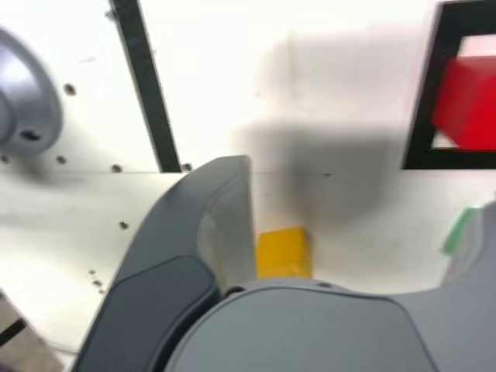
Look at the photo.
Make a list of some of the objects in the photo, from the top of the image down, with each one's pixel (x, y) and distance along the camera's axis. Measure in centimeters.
red cube: [465, 109]; 16.1 cm
gray metal cylinder: [31, 111]; 22.2 cm
yellow block: [284, 253]; 25.4 cm

